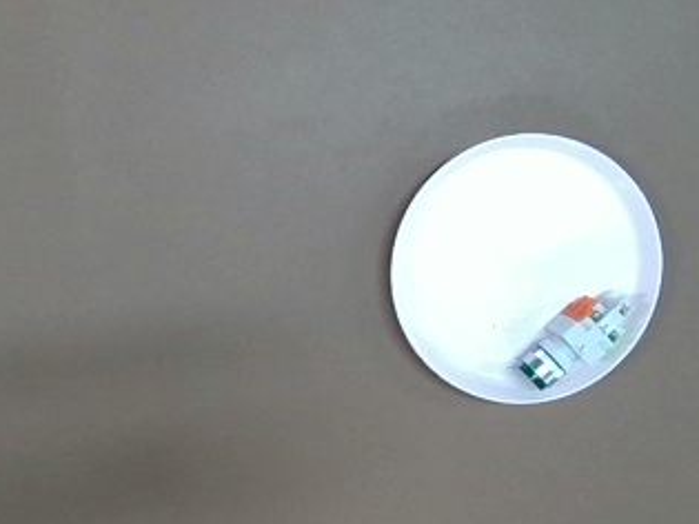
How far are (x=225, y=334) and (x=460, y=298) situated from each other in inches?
6.57

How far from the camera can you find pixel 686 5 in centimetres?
61.8

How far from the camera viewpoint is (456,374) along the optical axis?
0.613 meters

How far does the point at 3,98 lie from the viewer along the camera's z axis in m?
0.573

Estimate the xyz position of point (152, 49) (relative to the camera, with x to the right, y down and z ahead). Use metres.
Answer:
(-0.135, -0.144, 0.582)

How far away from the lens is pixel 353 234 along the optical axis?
0.607 m

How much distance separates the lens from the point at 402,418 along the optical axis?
621 mm

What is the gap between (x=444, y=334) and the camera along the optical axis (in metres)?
0.616

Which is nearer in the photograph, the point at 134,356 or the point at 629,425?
the point at 134,356

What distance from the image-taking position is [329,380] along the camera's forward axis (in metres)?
0.614

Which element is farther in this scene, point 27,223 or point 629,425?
point 629,425

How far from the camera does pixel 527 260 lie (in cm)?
61.8

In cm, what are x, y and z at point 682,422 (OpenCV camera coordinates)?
(23.7, 11.7, 64.3)

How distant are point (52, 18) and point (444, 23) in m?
0.266

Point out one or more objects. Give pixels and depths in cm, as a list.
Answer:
- plate (495, 243): 61.4 cm

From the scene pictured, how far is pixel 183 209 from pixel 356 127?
0.432 feet

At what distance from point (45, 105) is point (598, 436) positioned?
456 millimetres
